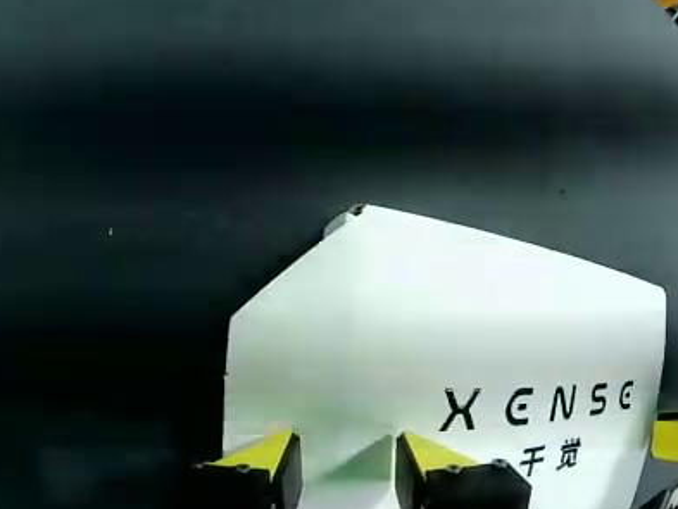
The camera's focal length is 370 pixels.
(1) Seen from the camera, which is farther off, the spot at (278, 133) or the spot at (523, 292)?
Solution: The spot at (278, 133)
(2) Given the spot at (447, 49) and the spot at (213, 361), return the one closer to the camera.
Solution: The spot at (213, 361)
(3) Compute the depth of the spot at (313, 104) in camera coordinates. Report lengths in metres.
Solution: 0.151 m
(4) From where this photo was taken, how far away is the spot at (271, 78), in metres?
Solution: 0.148 m
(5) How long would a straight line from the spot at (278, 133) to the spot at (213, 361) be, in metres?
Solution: 0.097 m
